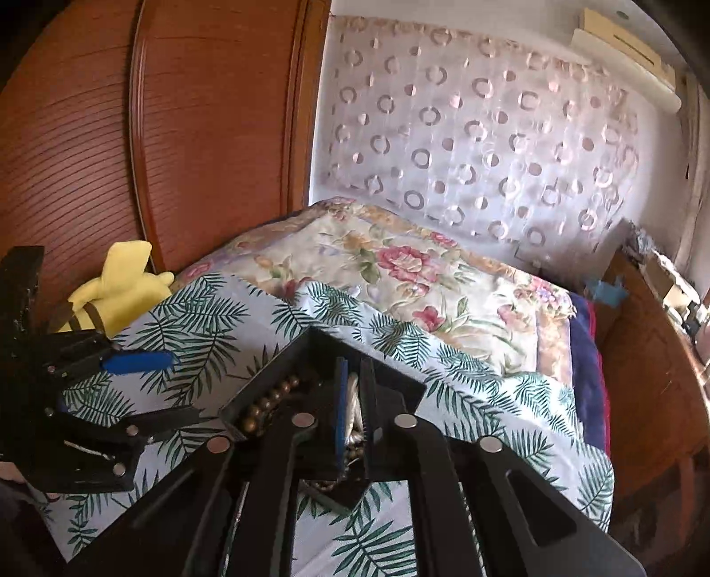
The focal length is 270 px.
Depth check: which is nearer the camera, pixel [208, 436] or pixel [358, 269]?
pixel [208, 436]
I'd like the distance from the camera to pixel [568, 174].
approx. 1.22 meters
Of pixel [248, 194] and pixel [572, 193], which lies nearer to the camera?
pixel [248, 194]
